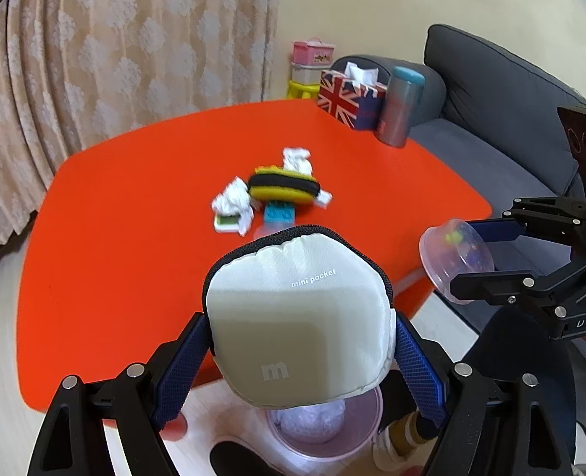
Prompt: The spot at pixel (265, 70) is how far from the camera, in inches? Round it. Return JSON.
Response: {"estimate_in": 48}

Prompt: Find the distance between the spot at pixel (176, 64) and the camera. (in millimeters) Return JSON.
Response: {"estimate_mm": 890}

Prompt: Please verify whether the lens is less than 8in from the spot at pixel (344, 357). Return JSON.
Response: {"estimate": true}

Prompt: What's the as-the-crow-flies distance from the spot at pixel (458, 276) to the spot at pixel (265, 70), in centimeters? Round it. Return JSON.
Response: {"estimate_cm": 147}

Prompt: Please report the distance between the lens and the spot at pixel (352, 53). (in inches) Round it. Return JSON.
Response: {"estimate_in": 52}

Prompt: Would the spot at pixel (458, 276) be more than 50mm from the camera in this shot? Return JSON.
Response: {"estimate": true}

